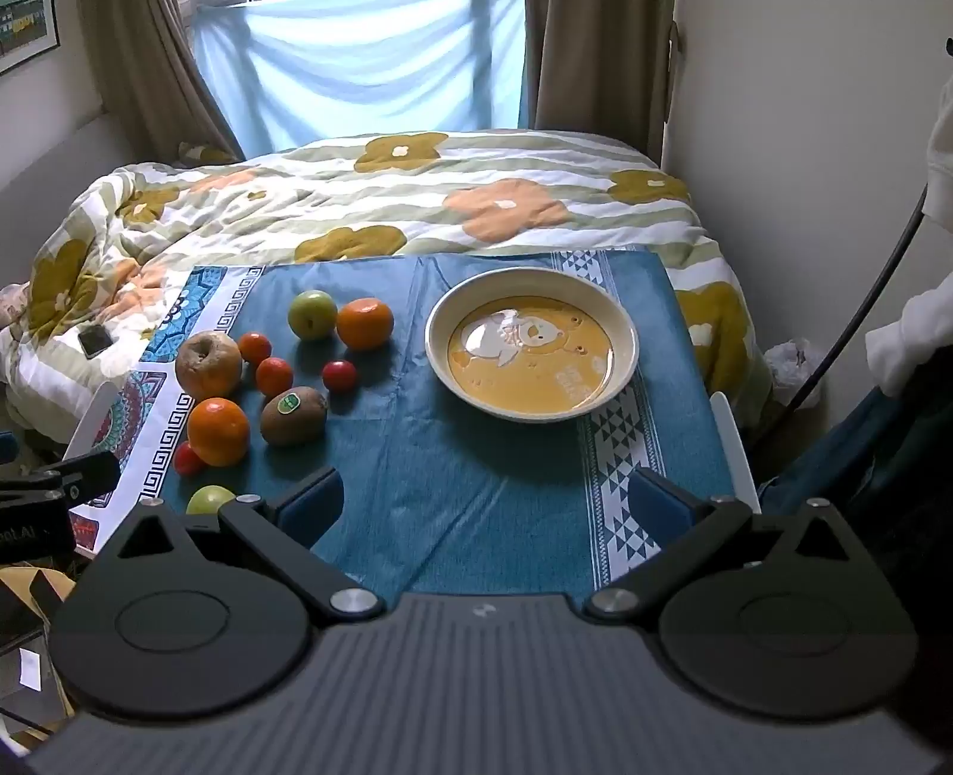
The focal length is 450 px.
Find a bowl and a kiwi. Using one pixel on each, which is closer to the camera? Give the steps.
Bowl: at (521, 281), depth ~ 47.7 cm
Kiwi: at (292, 418), depth ~ 35.0 cm
Compare the depths: 35.0 < 47.7
Closer: kiwi
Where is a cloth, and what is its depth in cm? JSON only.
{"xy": [458, 499], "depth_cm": 33.6}
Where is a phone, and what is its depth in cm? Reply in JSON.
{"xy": [100, 340], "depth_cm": 74.8}
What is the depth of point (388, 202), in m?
1.015
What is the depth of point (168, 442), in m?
0.366
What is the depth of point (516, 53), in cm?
136.0
